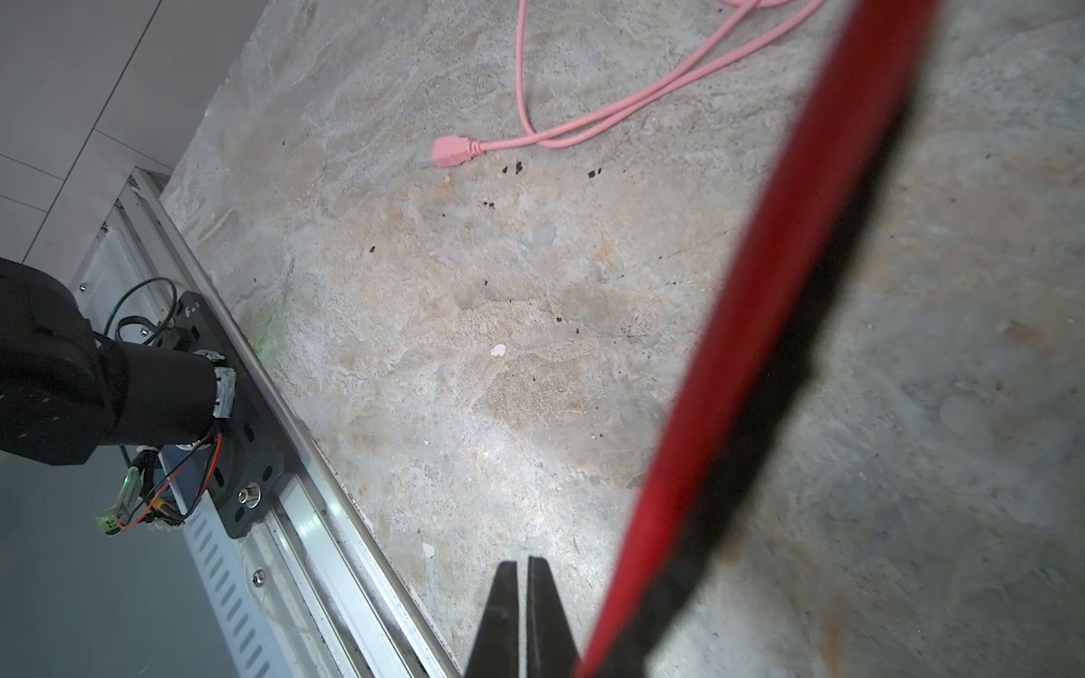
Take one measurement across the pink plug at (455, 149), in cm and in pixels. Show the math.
Real size: about 3.4 cm
Opposite edges: (430, 156), (480, 143)
Apparent size = sqrt((480 - 430)^2 + (156 - 143)^2) = 52 px
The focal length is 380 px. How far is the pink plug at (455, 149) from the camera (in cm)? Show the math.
Distance = focal length * real size / apparent size = 380 * 3.4 / 52 = 24.8 cm
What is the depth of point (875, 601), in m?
0.14
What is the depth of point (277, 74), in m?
0.34
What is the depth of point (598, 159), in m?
0.21
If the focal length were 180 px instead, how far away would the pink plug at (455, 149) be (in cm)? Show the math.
Distance = focal length * real size / apparent size = 180 * 3.4 / 52 = 11.8 cm
